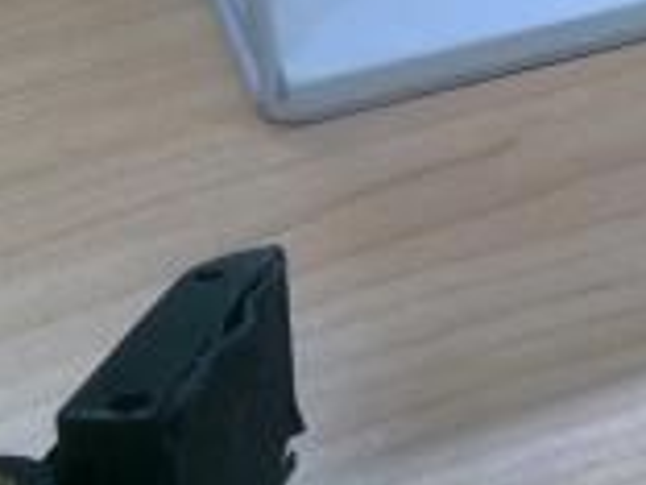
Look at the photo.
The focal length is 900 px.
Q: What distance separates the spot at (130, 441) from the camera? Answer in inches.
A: 2.8 in
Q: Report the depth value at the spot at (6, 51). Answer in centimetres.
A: 22.6 cm
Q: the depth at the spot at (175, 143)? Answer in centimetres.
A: 20.7 cm
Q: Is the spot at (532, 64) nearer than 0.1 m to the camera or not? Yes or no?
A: no
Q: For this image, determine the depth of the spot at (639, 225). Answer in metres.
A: 0.187 m
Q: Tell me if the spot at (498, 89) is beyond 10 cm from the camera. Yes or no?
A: yes
